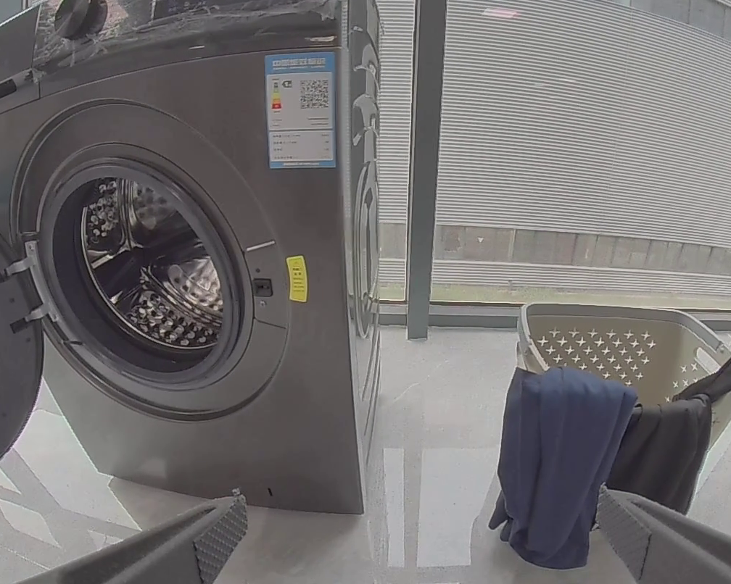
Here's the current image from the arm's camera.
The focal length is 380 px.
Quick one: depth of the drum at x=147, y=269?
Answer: Roughly 0.784 m.
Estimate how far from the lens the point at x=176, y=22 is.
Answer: Roughly 0.306 m.
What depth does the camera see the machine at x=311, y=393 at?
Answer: Roughly 0.494 m.
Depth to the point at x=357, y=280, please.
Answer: Roughly 0.482 m.
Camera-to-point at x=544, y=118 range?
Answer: Roughly 1.003 m.
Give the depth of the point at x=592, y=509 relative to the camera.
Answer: Roughly 0.448 m.
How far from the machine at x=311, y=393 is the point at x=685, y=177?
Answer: Roughly 1.389 m.
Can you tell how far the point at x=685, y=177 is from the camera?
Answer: Roughly 1.001 m.
